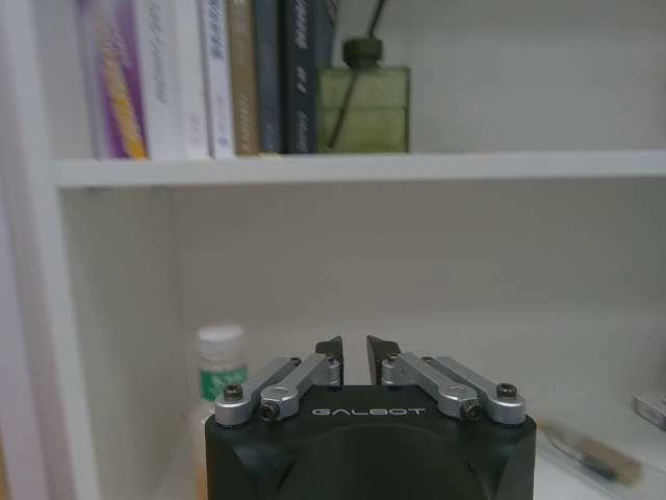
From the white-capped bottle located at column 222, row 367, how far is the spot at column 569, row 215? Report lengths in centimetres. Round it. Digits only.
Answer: 49
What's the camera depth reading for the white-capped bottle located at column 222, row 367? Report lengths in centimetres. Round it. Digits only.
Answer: 34
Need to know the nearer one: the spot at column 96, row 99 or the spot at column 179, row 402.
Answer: spot at column 96, row 99
